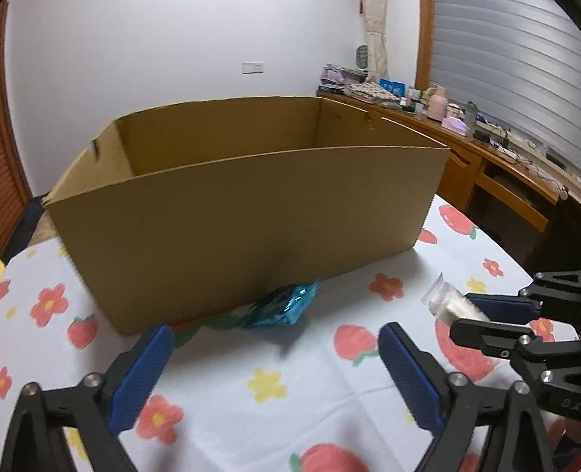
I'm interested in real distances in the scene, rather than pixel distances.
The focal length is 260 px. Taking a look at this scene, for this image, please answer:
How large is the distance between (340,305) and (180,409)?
5.66 inches

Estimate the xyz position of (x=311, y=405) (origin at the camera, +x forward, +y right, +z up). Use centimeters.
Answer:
(13.6, 1.5, -10.5)

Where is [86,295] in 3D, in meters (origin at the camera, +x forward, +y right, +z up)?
(0.182, -0.190, -0.053)

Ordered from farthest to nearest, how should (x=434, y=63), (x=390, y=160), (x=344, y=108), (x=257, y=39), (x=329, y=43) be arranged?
(x=329, y=43), (x=257, y=39), (x=434, y=63), (x=344, y=108), (x=390, y=160)

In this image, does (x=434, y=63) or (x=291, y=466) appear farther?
(x=434, y=63)

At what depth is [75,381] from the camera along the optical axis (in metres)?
0.118

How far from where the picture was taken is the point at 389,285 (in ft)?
0.738

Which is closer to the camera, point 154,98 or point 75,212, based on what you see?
point 75,212

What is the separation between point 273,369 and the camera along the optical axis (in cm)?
15.6

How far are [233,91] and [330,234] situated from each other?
6.423 ft

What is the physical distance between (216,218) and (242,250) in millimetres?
32

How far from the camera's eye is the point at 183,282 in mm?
153

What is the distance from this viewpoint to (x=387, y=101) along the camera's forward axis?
1.502 meters

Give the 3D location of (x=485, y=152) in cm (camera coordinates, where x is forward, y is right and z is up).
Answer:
(95.5, 95.3, 42.3)

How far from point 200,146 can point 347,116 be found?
199mm

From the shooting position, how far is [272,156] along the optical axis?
0.416 ft

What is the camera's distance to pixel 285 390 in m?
0.144

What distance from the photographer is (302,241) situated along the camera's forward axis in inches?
7.01

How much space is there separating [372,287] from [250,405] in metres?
0.145

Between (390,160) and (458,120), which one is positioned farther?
(458,120)

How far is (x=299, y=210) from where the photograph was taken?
0.522 feet

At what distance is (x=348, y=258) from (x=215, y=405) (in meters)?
0.156

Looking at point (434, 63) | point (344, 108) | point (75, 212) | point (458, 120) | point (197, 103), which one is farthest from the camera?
point (434, 63)
